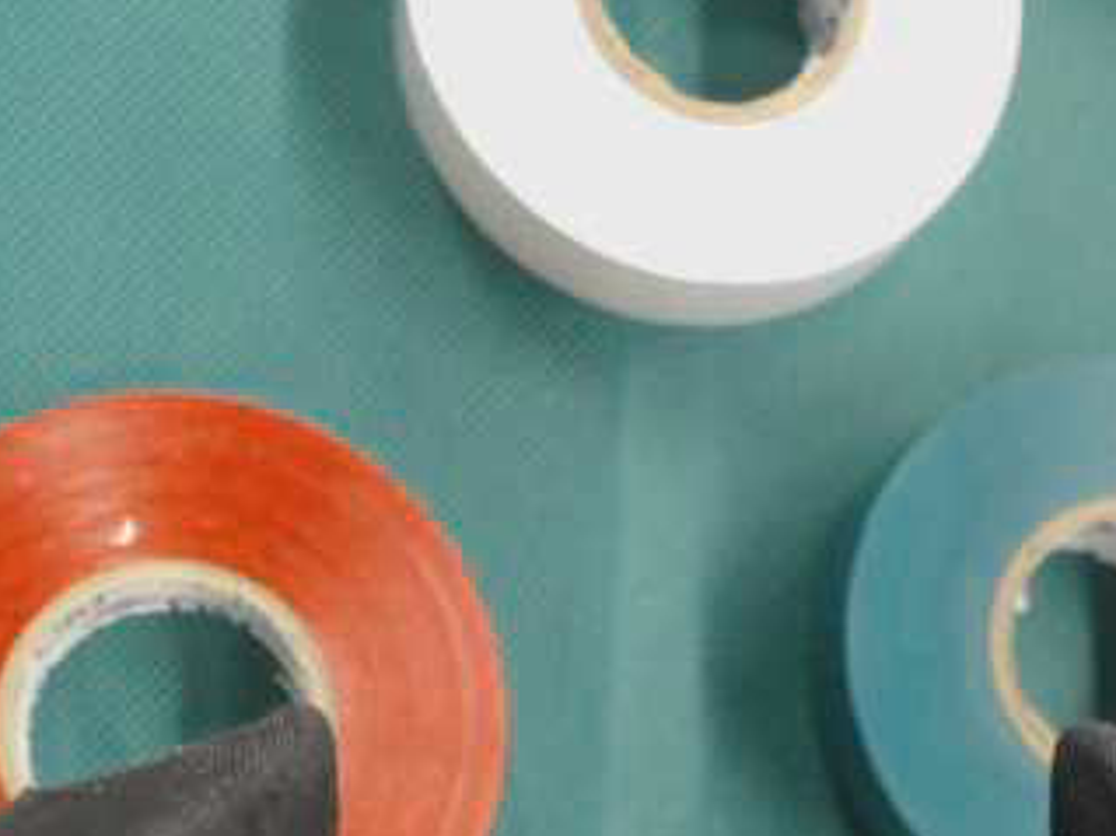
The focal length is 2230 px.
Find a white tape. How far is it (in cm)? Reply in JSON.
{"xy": [659, 201], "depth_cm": 26.4}
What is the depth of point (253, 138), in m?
0.273
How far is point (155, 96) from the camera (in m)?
0.271
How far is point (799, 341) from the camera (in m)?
0.285
